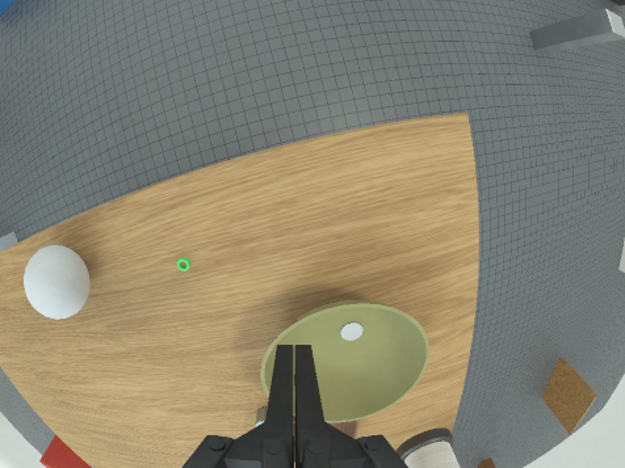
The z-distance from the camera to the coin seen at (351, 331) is 23.5 cm.
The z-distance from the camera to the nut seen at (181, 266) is 20.9 cm.
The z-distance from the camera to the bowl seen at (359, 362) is 25.0 cm.
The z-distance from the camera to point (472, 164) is 20.3 cm.
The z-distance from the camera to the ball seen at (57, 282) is 15.4 cm.
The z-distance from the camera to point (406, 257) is 22.4 cm.
